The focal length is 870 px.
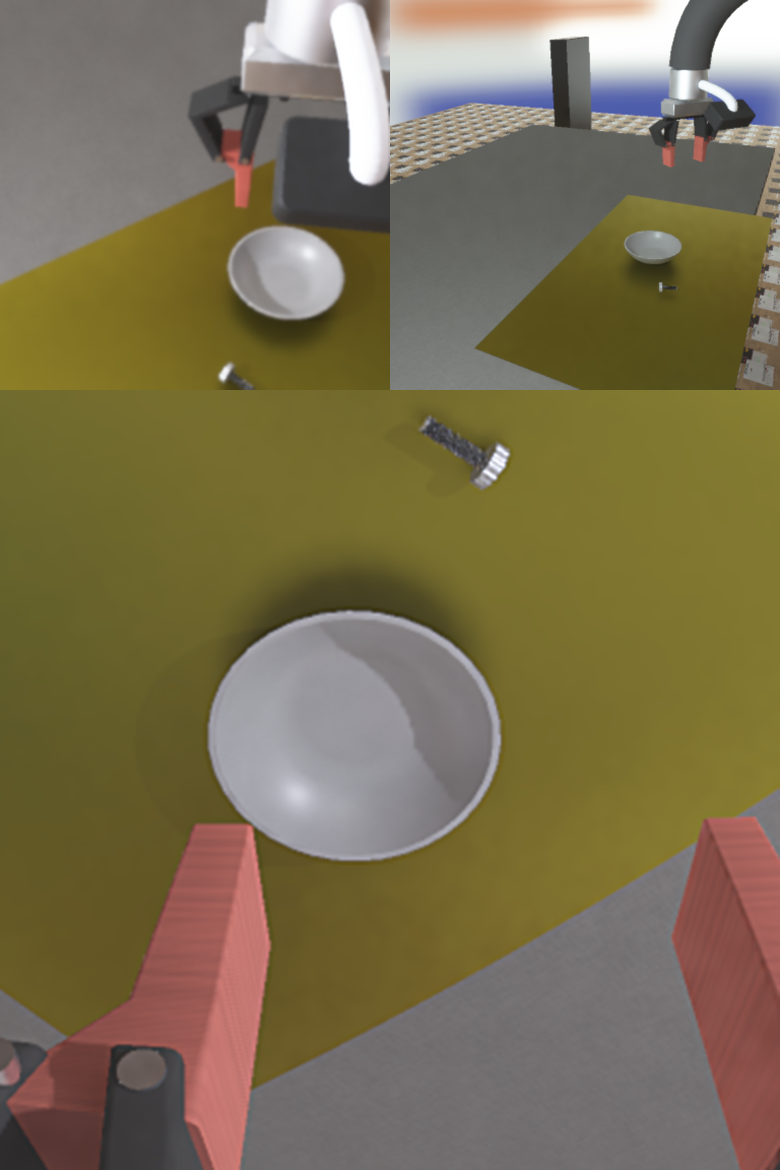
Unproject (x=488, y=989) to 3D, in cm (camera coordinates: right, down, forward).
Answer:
(5.8, 12.4, 50.7)

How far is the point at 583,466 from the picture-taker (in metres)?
0.336

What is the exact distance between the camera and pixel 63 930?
1.561 ft

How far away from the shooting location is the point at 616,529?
1.152 feet

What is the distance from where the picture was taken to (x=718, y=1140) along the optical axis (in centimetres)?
62.5

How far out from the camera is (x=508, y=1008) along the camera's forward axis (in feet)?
1.698

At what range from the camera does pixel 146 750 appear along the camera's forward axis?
409 mm

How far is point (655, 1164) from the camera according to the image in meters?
0.639

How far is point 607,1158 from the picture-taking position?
62.7 centimetres

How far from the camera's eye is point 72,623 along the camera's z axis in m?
0.370
